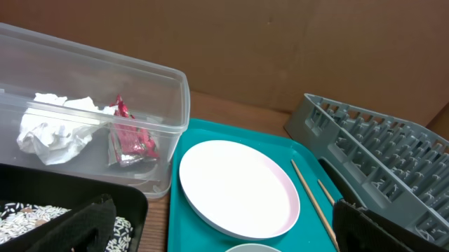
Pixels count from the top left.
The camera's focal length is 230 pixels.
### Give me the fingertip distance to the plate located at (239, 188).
26.3 cm

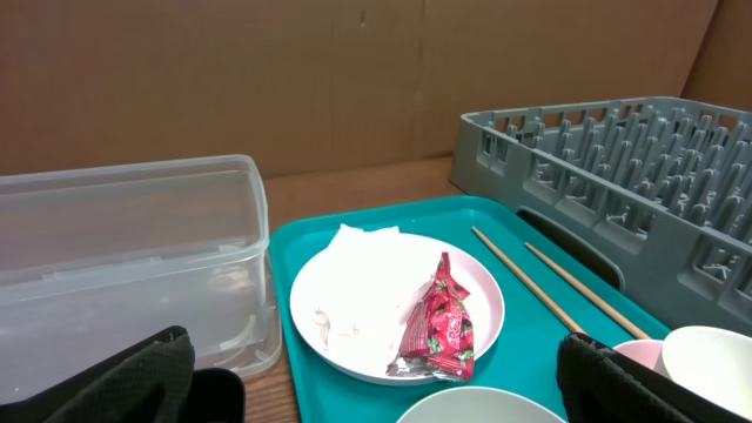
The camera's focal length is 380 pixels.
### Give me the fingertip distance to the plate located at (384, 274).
29.3 cm

